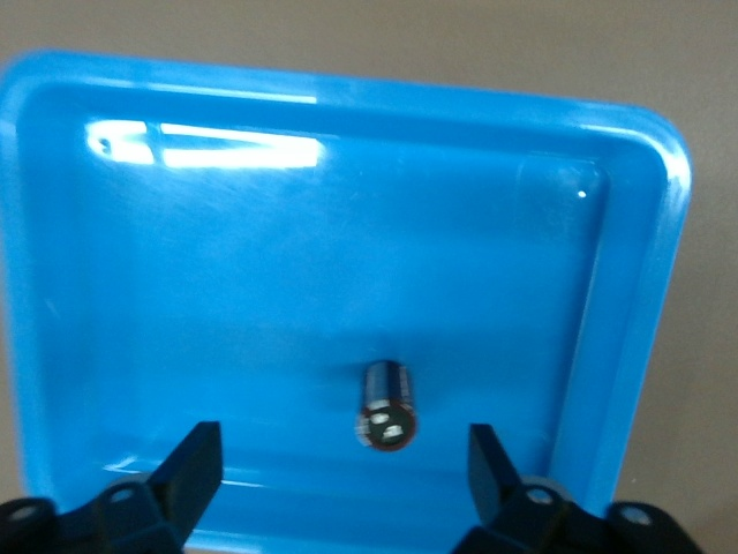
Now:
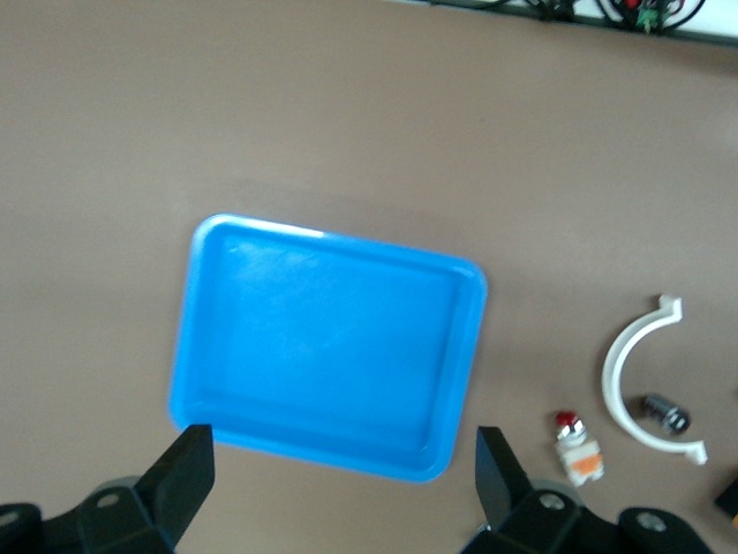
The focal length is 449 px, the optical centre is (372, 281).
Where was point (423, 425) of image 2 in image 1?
[539, 463]
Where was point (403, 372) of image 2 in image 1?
[495, 370]
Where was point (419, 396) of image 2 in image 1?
[529, 413]
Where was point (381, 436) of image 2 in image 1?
[457, 490]
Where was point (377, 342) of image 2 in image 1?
[440, 316]
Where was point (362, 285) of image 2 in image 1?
[399, 199]
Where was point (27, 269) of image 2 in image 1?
out of view
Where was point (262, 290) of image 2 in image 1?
[184, 231]
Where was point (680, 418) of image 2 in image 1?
out of view
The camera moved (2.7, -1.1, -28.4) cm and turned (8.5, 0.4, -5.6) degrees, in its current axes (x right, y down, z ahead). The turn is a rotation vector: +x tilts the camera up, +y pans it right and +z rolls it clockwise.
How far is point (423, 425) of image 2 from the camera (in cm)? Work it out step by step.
Match in image 1: (539, 463)
Lens distortion: small
With the camera's turn undone = (539, 463) rotated by (-8.5, -0.4, 5.6) degrees = (525, 563)
Shift in y = 563 - 425 = 138 px
Pixels from centre = 563 - 281 = 282 px
Depth = (focal length · move down - pixels from centre · move ahead) / shift = (449 · (-1.1) - 282 · (-28.4)) / 138 = (-493.9 - (-8008.8)) / 138 = 7514.9 / 138 = 54.5 cm
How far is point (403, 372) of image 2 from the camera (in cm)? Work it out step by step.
Match in image 1: (495, 370)
Lens distortion: small
With the camera's turn undone = (495, 370) rotated by (-8.5, -0.4, 5.6) degrees = (484, 454)
Shift in y = 454 - 372 = 82 px
Pixels from centre = 454 - 281 = 173 px
Depth = (focal length · move down - pixels from centre · move ahead) / shift = (449 · (-1.1) - 173 · (-28.4)) / 82 = (-493.9 - (-4913.2)) / 82 = 4419.3 / 82 = 53.9 cm
